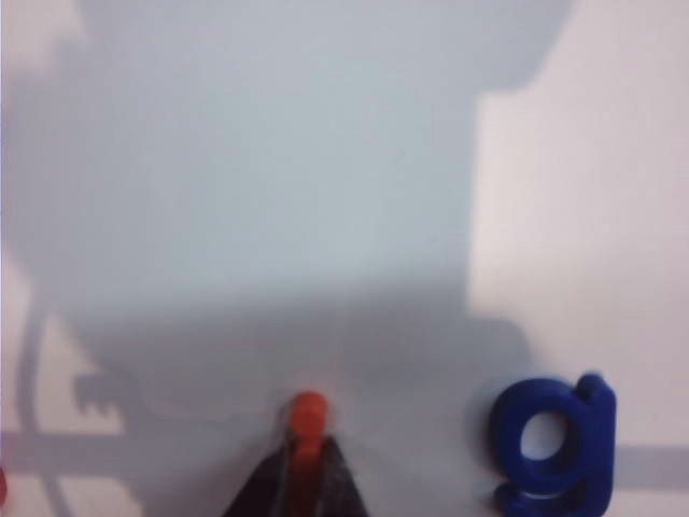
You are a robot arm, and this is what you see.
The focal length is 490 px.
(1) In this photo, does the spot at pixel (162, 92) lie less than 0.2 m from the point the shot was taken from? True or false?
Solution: true
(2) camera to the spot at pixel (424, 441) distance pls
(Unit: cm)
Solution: 10.2 cm
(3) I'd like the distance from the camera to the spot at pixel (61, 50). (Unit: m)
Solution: 0.086 m
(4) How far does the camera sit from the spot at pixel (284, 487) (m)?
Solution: 0.089 m
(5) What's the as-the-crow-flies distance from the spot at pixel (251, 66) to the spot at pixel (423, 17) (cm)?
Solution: 3.1 cm
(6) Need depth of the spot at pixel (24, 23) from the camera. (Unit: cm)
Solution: 8.5 cm
